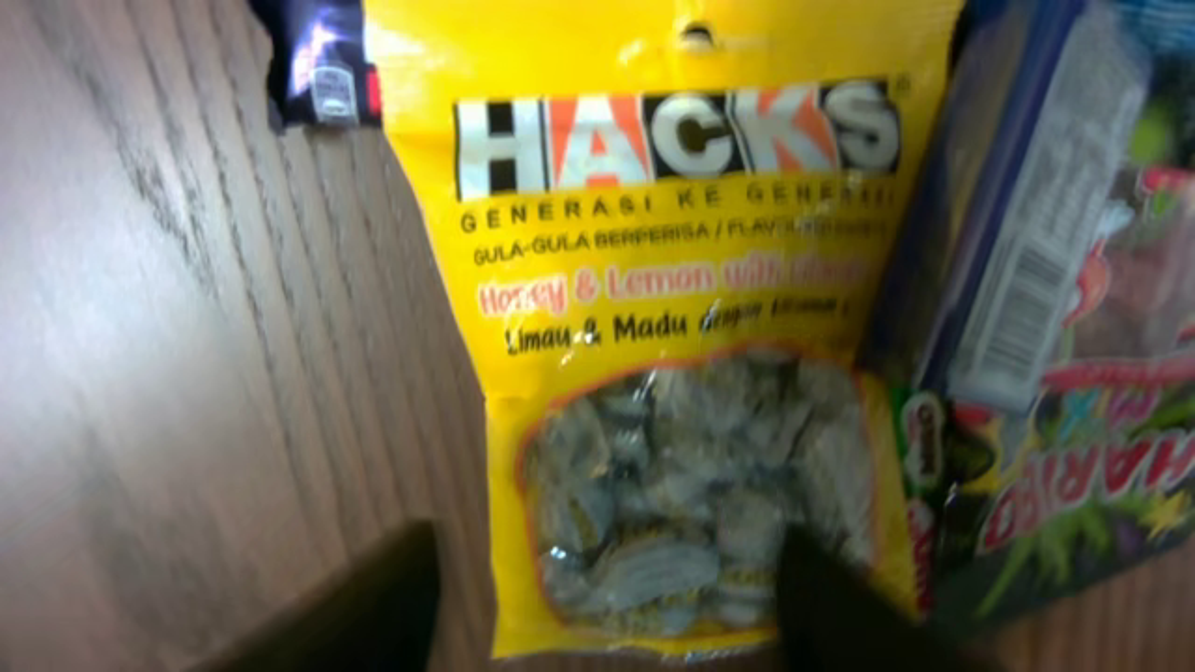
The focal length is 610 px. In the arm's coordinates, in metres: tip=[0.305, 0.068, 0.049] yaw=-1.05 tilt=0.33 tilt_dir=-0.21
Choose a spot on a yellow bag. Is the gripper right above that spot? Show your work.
Yellow bag: at (661, 176)
Going straight down, the gripper lands at: (563, 471)
Error right in the picture ≈ 0.019 m
Error up in the picture ≈ 0.059 m
Picture right, in the arm's axes = (cos(yaw), sin(yaw)) = (cos(-1.05), sin(-1.05)) = (0.498, -0.867)
Picture up, in the arm's axes = (-sin(yaw), cos(yaw)) = (0.867, 0.498)
Move = error right × picture right + error up × picture up = 0.019 × (0.498, -0.867) + 0.059 × (0.867, 0.498) = (0.061, 0.013) m
New position = tip + move = (0.305, 0.068) + (0.061, 0.013) = (0.366, 0.081) m
Length of the move = √(0.061² + 0.013²) = 0.062 m
Lined up (within 0.02 m)? 0.062 ≥ 0.02, so no
